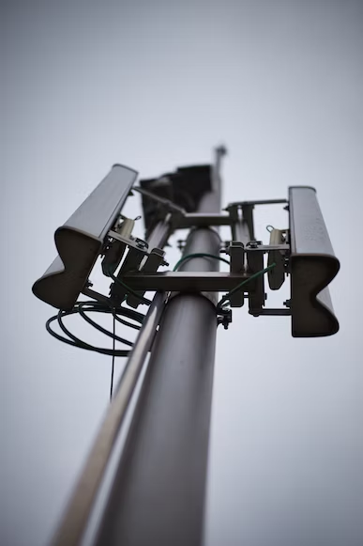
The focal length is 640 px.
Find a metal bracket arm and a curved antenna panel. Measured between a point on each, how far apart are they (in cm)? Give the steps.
Metal bracket arm: at (186, 281), depth ≈ 217.0 cm
Curved antenna panel: at (310, 267), depth ≈ 202.1 cm
Offset in the image plane ≈ 39.3 cm
Depth offset = 217.0 - 202.1 = 14.9 cm
Straight-line distance = √(offset in the image plane² + depth offset²) = √(39.3² + 14.9²) = 42.0 cm
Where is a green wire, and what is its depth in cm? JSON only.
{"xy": [198, 256], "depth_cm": 247.2}
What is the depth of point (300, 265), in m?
2.020
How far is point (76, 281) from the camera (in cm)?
221.3
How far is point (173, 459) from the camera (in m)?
1.647
